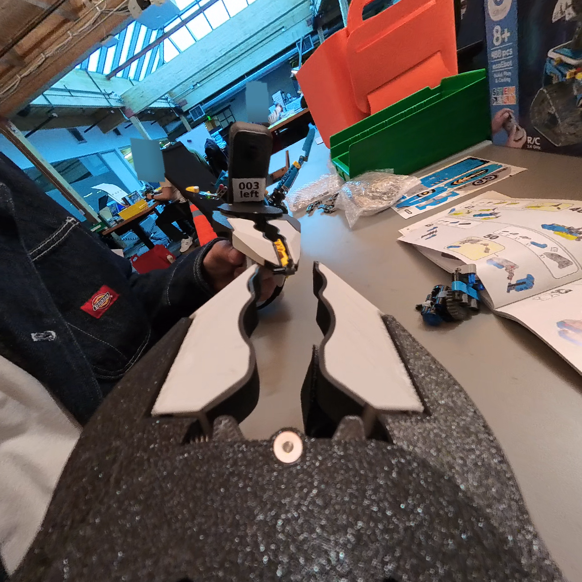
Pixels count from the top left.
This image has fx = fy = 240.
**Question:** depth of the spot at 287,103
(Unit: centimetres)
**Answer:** About 427.5 cm from the camera.

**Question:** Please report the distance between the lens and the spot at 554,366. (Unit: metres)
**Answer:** Approximately 0.164 m.

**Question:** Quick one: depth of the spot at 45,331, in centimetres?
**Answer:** 23.6 cm or so.

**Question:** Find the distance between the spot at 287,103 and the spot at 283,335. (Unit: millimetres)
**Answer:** Close to 5196 mm.

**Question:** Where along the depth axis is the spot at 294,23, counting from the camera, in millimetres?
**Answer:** The camera is 4973 mm from the spot at 294,23.

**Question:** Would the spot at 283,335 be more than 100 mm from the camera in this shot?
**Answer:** yes

